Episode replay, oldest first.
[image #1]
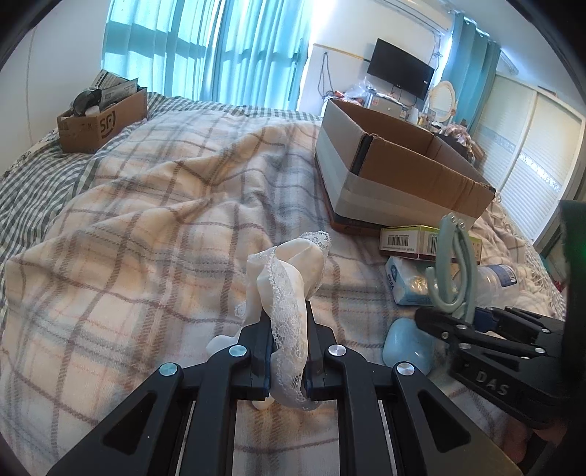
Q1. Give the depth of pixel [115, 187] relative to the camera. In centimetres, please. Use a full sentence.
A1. The camera sees pixel [115, 187] at a depth of 17.8 centimetres.

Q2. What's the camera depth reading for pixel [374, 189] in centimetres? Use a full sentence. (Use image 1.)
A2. Pixel [374, 189] sits 19.3 centimetres from the camera.

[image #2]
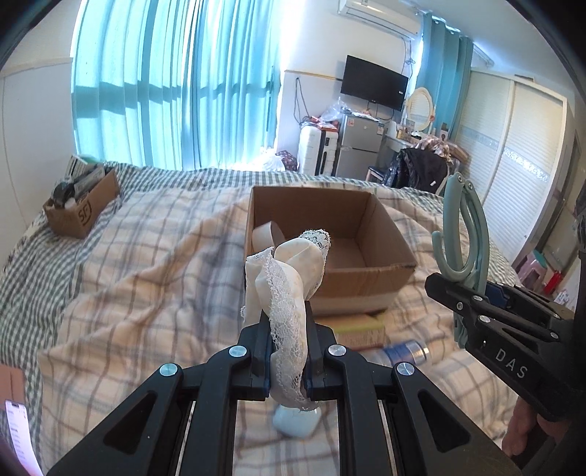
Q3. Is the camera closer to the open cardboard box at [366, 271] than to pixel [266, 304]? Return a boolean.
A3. False

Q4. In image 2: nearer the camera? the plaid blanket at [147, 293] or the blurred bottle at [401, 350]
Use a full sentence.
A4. Looking at the plaid blanket at [147, 293] and the blurred bottle at [401, 350], what sits nearer the lens is the blurred bottle.

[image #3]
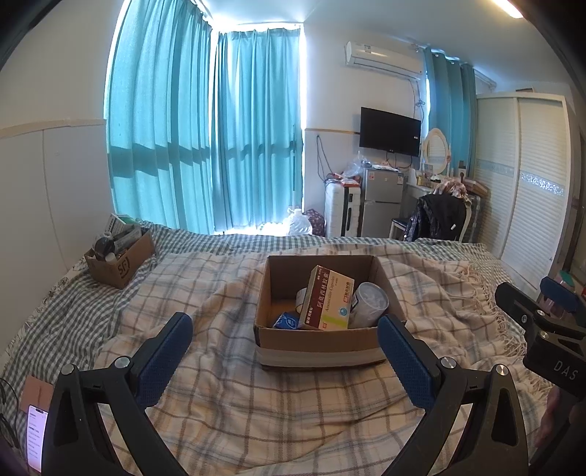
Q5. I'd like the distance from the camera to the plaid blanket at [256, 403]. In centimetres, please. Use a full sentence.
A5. Seen from the camera, the plaid blanket at [256, 403] lies at a depth of 27.0 centimetres.

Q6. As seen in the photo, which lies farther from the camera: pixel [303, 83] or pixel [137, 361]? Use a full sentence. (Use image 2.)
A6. Of pixel [303, 83] and pixel [137, 361], the one farther from the camera is pixel [303, 83].

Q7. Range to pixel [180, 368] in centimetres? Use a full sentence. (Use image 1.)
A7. From the lens, pixel [180, 368] is about 6.4 centimetres away.

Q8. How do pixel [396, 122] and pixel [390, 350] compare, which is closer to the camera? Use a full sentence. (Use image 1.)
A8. Out of pixel [396, 122] and pixel [390, 350], closest to the camera is pixel [390, 350].

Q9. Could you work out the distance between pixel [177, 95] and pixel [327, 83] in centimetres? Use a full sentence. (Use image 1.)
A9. The direct distance between pixel [177, 95] and pixel [327, 83] works out to 138.8 centimetres.

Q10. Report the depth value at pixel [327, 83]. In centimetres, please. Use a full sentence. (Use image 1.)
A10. Looking through the camera, pixel [327, 83] is about 170.2 centimetres away.

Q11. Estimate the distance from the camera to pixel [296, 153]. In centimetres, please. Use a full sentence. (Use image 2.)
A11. By my estimate, pixel [296, 153] is 215.8 centimetres from the camera.

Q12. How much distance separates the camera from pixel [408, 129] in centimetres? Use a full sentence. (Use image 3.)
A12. The photo places pixel [408, 129] at a depth of 189.5 centimetres.

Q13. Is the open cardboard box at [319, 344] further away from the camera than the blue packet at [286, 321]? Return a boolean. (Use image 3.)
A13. False

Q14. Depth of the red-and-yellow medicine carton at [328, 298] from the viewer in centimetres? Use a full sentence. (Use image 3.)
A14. The scene depth at the red-and-yellow medicine carton at [328, 298] is 34.2 centimetres.

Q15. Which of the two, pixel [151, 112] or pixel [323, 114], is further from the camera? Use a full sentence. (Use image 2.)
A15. Of pixel [151, 112] and pixel [323, 114], the one with the larger depth is pixel [323, 114].

